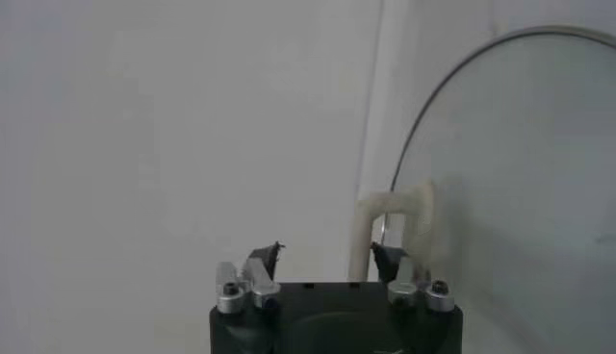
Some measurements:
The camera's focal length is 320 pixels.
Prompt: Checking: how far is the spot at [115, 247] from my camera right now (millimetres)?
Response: Approx. 479 mm

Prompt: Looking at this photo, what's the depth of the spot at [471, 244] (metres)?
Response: Approx. 0.192 m

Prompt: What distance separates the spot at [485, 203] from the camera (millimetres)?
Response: Approx. 183 mm

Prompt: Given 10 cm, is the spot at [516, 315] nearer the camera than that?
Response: Nope

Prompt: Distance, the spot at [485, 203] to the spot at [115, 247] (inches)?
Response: Approx. 19.8 in

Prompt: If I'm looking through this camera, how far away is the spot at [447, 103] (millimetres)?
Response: Approx. 243 mm

